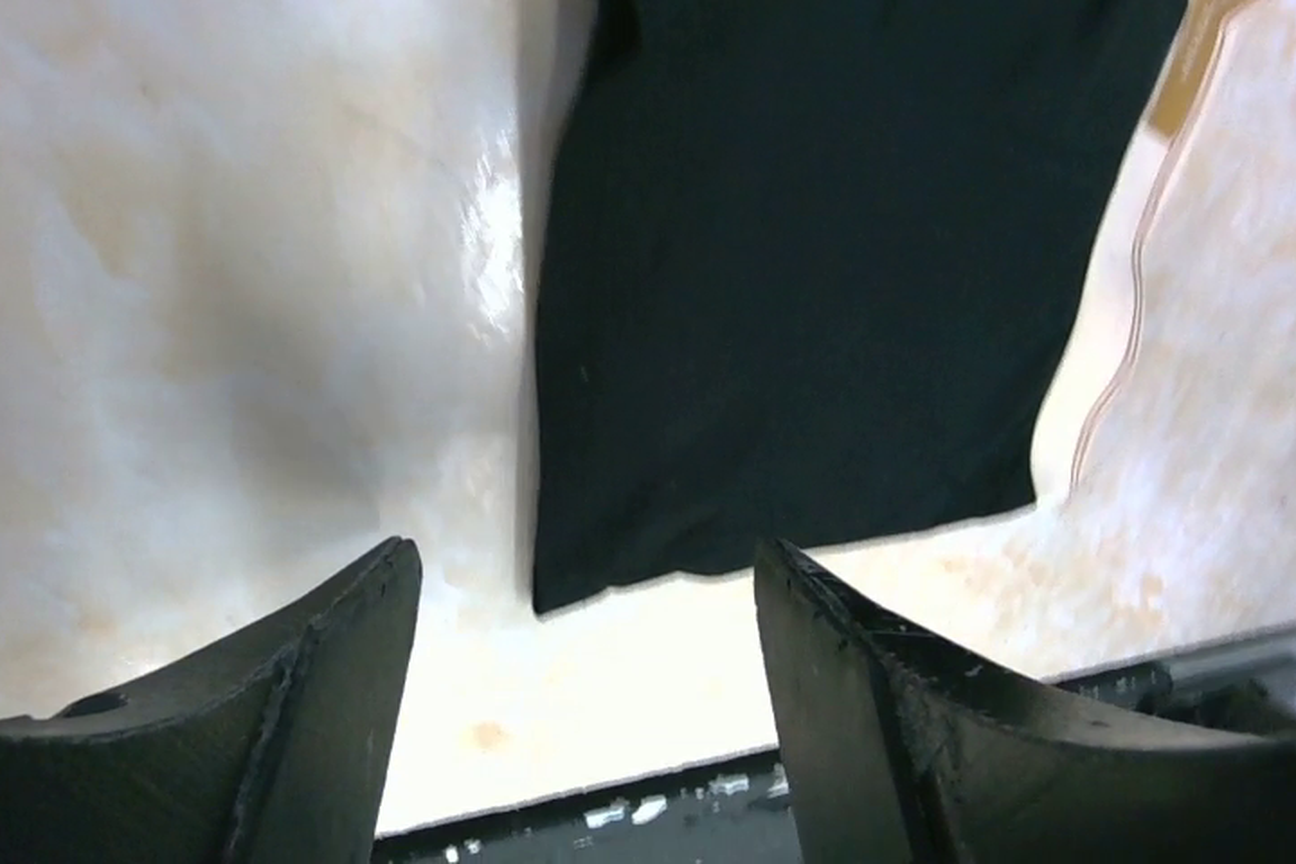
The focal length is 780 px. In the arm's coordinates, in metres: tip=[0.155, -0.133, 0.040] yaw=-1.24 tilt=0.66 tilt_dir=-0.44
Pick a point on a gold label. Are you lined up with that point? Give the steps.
Gold label: pixel (1185, 90)
Spot straight below the gripper: (518, 473)
Error right in the image ≈ 0.209 m
Error up in the image ≈ 0.079 m
Image right, in the arm's axes = (cos(yaw), sin(yaw)) = (cos(-1.24), sin(-1.24)) = (0.325, -0.946)
Image up, in the arm's axes = (-sin(yaw), cos(yaw)) = (0.946, 0.325)
Move = error right × image right + error up × image up = 0.209 × (0.325, -0.946) + 0.079 × (0.946, 0.325) = (0.143, -0.172) m
New position = tip + move = (0.155, -0.133) + (0.143, -0.172) = (0.298, -0.305) m
Distance to move = √(0.143² + (-0.172)²) = 0.224 m
Lined up (within 0.02 m)? 0.224 ≥ 0.02, so no
